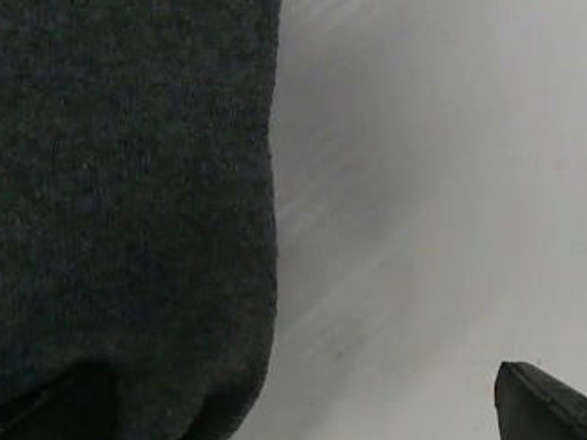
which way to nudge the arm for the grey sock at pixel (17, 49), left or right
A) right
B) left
B)
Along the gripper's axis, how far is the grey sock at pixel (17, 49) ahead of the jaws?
0.021 metres
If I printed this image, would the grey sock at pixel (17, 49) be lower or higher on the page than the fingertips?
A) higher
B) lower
A)
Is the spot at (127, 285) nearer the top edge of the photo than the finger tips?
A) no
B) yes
B)
